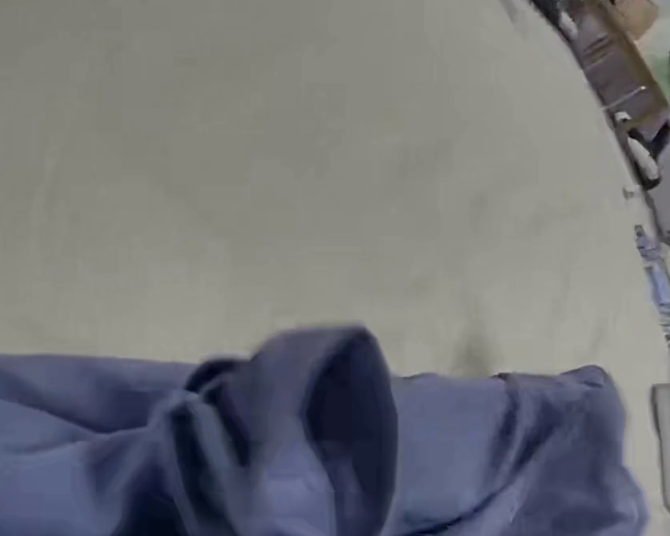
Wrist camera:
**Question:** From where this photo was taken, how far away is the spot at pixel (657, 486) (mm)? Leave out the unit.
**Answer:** 418

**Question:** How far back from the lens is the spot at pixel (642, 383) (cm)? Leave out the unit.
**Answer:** 46.4

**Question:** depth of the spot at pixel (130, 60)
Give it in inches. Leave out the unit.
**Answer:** 7.1

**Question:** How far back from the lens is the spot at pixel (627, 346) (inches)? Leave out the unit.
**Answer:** 18.0

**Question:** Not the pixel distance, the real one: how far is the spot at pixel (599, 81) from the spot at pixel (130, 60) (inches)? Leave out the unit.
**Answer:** 209.2

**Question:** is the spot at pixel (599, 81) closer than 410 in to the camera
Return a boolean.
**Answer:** True

